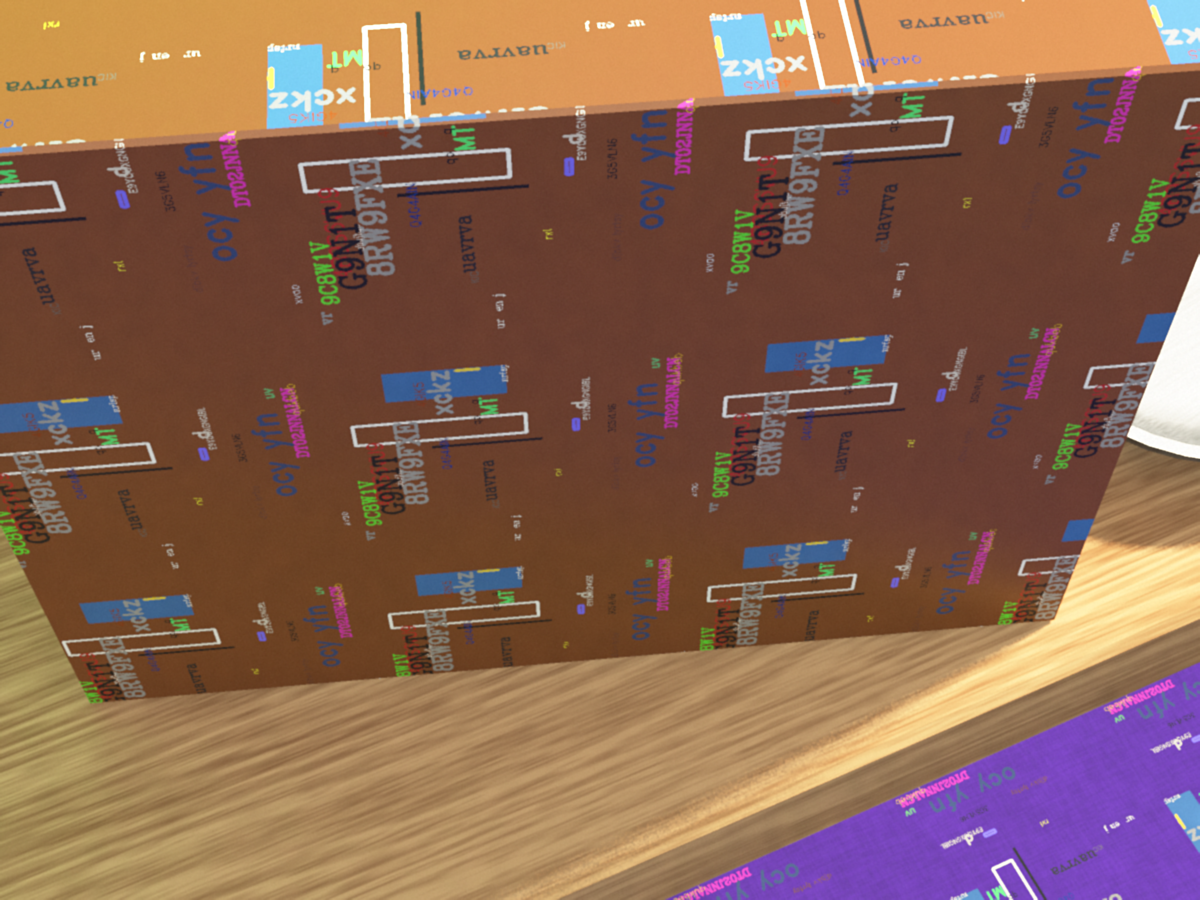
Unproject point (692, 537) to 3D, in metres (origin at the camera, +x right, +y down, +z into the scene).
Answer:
(0.018, 0.017, 0.350)

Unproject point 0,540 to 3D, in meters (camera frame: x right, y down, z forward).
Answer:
(-0.131, 0.020, 0.405)

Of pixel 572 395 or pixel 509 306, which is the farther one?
pixel 572 395

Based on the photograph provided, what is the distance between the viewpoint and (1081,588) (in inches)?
15.60

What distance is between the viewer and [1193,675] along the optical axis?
135.3 cm

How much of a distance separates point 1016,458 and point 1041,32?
0.319 ft

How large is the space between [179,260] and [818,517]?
13.4 centimetres

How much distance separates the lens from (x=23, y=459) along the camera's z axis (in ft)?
1.016

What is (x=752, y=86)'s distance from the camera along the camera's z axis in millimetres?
258

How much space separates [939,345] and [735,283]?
41 millimetres

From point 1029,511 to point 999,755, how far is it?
100.5 centimetres

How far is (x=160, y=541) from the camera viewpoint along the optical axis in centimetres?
33.4

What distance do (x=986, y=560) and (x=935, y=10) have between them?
0.444ft

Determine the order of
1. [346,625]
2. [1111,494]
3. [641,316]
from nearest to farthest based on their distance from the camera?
[641,316], [346,625], [1111,494]

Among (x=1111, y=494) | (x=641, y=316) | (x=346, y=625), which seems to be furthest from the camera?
(x=1111, y=494)

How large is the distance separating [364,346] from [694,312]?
0.053m

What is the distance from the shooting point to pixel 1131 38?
0.263m

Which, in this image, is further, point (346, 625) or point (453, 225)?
point (346, 625)

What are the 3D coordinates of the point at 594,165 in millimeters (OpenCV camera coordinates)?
(-1, -41, 265)

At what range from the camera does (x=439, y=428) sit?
314 millimetres

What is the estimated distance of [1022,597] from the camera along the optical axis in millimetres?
382

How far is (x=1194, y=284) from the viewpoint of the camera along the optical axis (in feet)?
1.440

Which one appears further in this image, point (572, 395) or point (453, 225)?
point (572, 395)
